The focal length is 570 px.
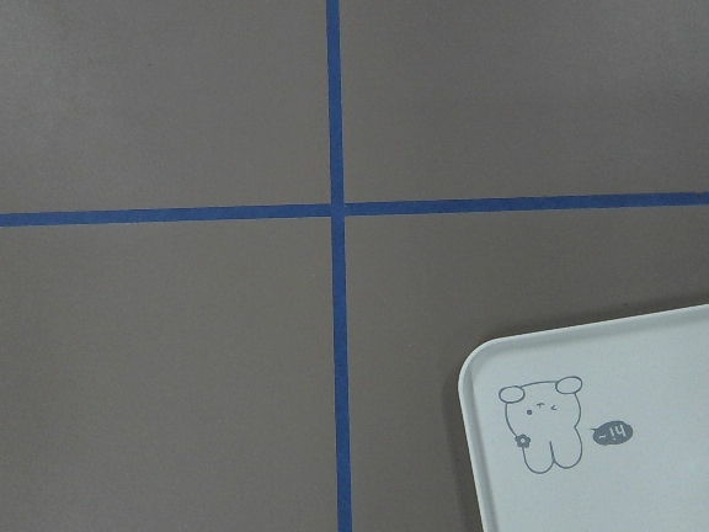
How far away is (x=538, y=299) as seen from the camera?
0.416 m

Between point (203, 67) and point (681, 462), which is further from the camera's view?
point (203, 67)

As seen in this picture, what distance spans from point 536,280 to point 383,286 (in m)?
0.111

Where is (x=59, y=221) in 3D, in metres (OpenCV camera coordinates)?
(-0.222, -0.034, 0.432)

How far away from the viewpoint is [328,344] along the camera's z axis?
417 millimetres

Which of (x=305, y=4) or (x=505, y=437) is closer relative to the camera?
(x=505, y=437)

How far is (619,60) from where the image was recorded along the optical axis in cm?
43.3

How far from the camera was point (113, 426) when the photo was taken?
1.364ft

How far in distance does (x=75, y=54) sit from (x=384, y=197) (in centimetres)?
26.6

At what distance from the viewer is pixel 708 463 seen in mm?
398

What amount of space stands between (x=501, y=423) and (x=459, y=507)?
2.61 inches

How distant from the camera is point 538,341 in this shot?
40.9cm

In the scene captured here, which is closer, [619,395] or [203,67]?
[619,395]

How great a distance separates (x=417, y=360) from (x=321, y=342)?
0.232ft

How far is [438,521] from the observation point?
40.0cm

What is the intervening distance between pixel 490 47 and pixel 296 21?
0.494 ft

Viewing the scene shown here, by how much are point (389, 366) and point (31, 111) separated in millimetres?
337

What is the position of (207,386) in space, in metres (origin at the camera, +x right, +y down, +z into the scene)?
(-0.107, 0.088, 0.417)

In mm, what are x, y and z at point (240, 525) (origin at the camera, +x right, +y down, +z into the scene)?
(-81, 184, 406)

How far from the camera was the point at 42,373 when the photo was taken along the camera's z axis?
42.1 cm

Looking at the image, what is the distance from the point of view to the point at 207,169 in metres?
0.434
